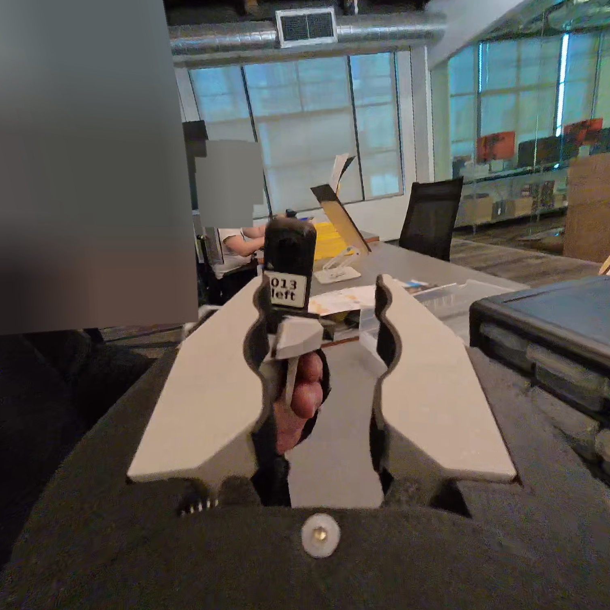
Q: Quick one: the table at (420, 269) nearer the lens than pixel (381, 364)? True or false?
A: False.
Q: Is it pixel (578, 306) or pixel (588, 78) that's farther from the camera?
A: Comparing pixel (588, 78) and pixel (578, 306), the more distant object is pixel (588, 78).
Q: Can you tell how far pixel (47, 342) is from the camera, in mm? No need to be exact.
A: The camera sees pixel (47, 342) at a depth of 350 mm.
Q: Depth reading at pixel (508, 171), in mm? No need to be exact.
A: Relative to the camera, pixel (508, 171) sits at a depth of 4631 mm.
